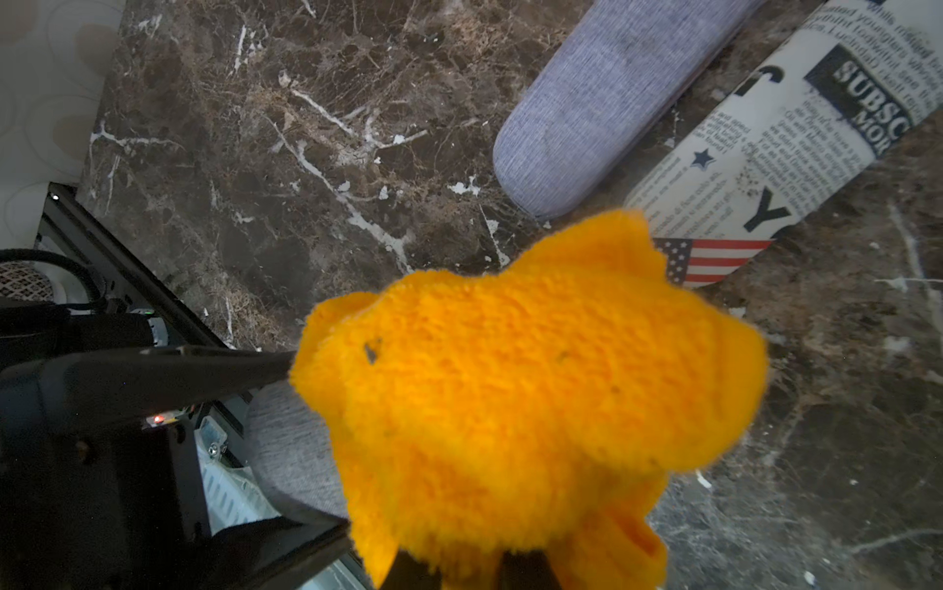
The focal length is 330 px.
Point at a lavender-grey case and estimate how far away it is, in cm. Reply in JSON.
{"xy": [613, 102], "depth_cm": 16.6}
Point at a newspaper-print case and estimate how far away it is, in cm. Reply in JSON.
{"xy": [765, 168], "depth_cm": 14.4}
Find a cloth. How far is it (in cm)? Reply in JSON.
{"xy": [510, 408], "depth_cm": 5.9}
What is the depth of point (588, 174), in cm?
17.6
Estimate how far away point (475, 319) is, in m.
0.064
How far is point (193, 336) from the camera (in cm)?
33.1
